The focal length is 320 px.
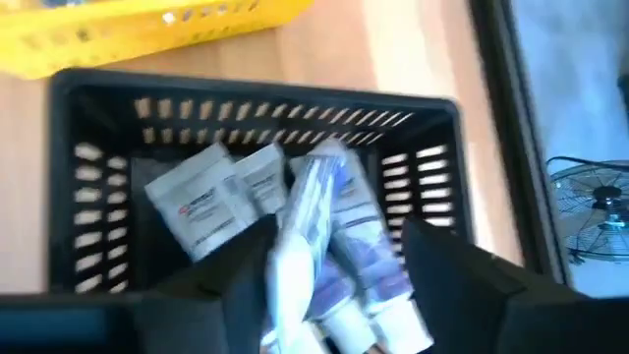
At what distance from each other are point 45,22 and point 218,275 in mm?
96

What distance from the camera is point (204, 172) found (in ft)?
0.457

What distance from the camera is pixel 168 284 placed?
61 mm

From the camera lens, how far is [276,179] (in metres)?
0.144

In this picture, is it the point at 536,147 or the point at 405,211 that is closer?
the point at 405,211

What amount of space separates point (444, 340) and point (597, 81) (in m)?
2.370

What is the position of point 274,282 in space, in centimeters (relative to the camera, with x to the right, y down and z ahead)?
(-1.0, 2.9, 8.6)

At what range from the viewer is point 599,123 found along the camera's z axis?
1.721 metres

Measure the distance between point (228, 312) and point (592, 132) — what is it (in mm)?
2228

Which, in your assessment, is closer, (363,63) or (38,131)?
(38,131)

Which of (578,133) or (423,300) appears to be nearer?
(423,300)

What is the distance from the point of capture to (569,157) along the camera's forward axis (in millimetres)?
1448

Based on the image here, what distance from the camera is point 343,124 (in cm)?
15.2

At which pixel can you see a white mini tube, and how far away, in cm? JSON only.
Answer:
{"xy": [299, 250], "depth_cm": 9.1}

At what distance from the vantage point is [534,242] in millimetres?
239

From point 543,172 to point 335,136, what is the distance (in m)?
0.179

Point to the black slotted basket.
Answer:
(98, 245)

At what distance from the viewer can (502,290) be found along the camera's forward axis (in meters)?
0.060

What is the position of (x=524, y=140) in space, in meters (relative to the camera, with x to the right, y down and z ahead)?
(0.159, -0.027, 0.238)
